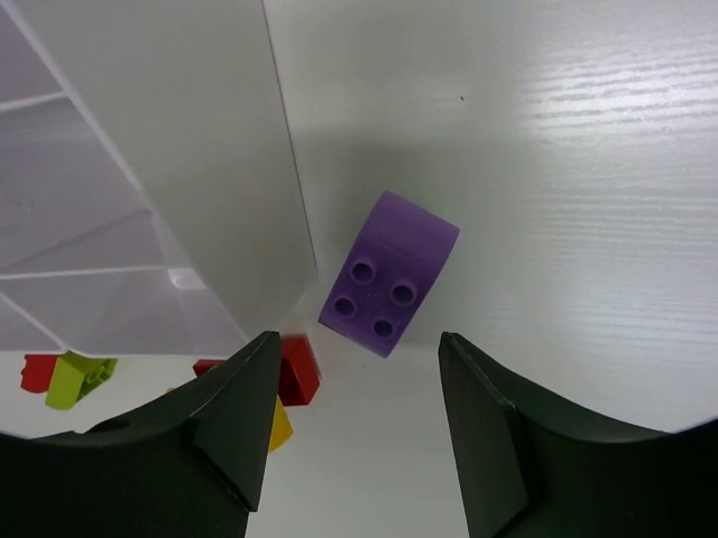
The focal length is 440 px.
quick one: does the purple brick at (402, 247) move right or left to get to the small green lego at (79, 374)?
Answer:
Left
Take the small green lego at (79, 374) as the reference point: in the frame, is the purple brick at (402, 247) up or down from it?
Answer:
Up
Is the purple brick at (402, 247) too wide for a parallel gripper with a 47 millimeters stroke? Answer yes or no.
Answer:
No
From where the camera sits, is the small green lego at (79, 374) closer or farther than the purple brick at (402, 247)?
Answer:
Farther
